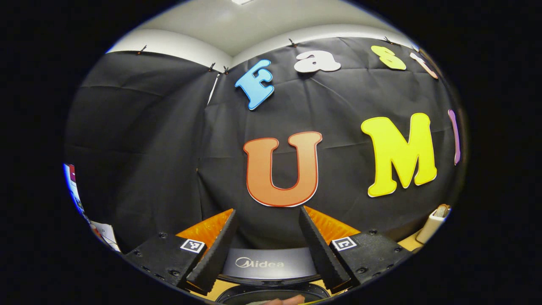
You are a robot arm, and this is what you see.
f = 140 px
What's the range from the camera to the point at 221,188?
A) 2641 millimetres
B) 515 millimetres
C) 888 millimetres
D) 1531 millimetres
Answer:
B)
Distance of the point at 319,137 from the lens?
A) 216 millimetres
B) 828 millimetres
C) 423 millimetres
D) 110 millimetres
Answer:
C)
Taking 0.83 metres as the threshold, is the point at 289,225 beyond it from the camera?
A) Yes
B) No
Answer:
B)
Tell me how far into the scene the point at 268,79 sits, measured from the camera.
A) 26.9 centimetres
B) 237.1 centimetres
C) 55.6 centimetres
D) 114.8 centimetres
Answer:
C)
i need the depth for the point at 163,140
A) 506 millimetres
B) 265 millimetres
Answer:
A)
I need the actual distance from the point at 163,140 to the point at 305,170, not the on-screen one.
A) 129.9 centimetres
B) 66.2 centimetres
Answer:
B)
